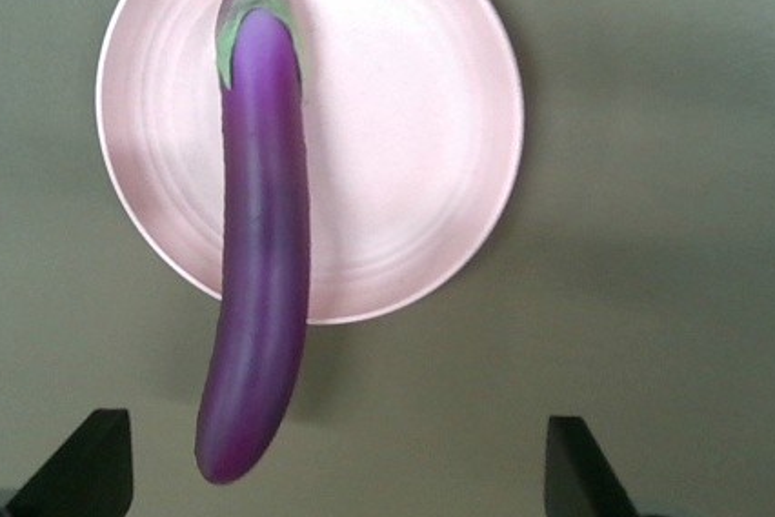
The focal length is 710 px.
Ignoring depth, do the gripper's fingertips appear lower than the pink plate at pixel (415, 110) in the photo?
Yes.
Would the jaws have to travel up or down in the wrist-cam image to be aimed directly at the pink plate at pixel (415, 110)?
Should be up.
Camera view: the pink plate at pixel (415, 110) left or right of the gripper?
It's right for the pink plate at pixel (415, 110).
